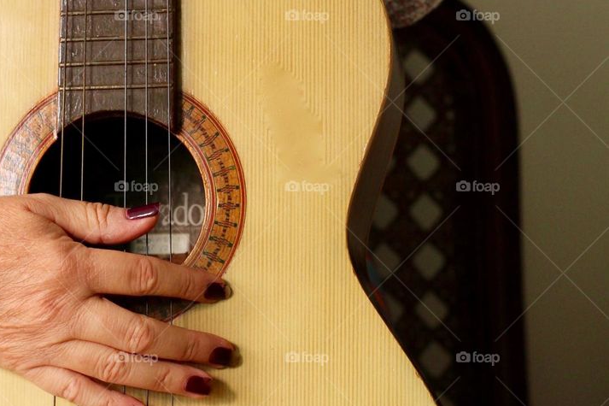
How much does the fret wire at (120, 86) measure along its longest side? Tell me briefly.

Roughly 55mm at its longest.

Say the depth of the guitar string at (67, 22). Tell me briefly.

I'd say 769mm.

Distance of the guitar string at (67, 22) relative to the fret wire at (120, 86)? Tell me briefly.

45mm or so.

